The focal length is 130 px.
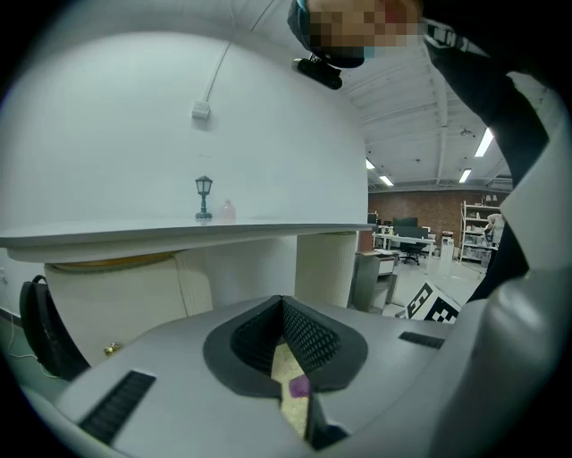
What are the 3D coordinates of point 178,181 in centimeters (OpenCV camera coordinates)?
(-46.0, -21.0, 48.4)

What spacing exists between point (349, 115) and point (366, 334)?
2145 millimetres

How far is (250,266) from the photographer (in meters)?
0.767

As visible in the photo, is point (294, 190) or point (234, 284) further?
point (294, 190)

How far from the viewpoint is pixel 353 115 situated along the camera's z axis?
139.5cm

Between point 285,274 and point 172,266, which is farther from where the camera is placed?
point 285,274

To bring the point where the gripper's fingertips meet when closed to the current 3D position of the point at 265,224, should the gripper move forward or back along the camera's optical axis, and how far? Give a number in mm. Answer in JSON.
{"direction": "forward", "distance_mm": 82}

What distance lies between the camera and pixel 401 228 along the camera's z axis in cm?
247.7

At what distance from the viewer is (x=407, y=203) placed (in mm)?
4057

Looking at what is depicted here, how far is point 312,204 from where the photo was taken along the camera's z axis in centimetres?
97.3

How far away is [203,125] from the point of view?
509mm

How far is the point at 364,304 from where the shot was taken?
4.255 ft

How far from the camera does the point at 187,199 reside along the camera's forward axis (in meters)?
0.515

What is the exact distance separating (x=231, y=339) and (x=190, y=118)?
2.763 ft

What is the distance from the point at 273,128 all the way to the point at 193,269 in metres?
0.889

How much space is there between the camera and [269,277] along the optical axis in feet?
2.773

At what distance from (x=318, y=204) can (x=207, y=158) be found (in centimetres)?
80.0

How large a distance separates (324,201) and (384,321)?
1079 mm

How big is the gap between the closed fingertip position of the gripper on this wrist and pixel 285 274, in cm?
85.3

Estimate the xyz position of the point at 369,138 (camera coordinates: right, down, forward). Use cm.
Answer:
(176.1, -185.7, 216.7)

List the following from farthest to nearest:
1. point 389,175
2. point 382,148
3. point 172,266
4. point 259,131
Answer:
1. point 389,175
2. point 382,148
3. point 259,131
4. point 172,266

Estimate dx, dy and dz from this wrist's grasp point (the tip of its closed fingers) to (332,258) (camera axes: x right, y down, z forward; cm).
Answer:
(18.8, 6.2, 39.9)

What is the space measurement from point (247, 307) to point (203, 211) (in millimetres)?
544

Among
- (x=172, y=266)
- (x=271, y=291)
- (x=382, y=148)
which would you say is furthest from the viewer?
(x=382, y=148)

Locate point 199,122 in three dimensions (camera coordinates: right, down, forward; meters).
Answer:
(-0.411, -0.522, 0.496)

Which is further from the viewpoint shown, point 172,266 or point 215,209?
point 215,209

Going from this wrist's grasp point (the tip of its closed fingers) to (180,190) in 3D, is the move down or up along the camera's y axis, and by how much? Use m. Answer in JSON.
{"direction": "up", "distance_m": 0.223}
